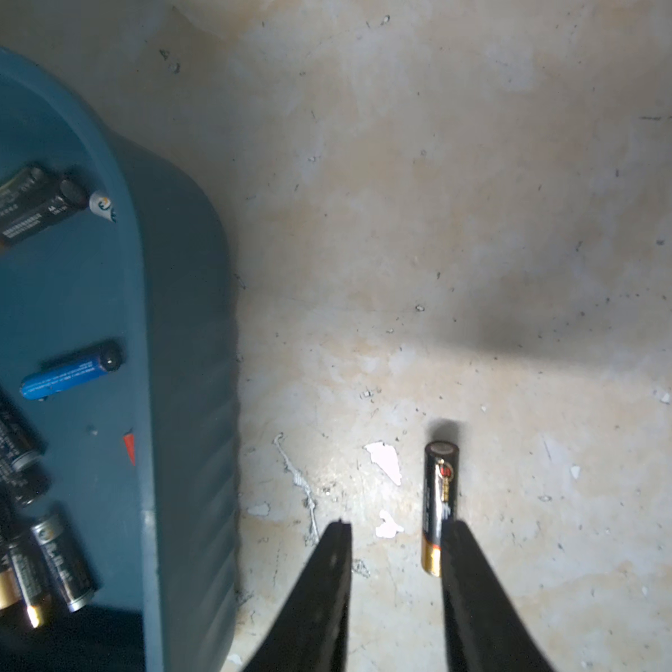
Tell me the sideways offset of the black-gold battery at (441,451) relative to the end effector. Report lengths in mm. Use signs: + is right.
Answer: 20
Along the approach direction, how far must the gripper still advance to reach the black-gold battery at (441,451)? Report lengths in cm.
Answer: 5
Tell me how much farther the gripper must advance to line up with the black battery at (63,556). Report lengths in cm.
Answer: 5
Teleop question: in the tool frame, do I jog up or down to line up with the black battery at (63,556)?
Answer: down
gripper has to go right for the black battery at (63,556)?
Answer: no
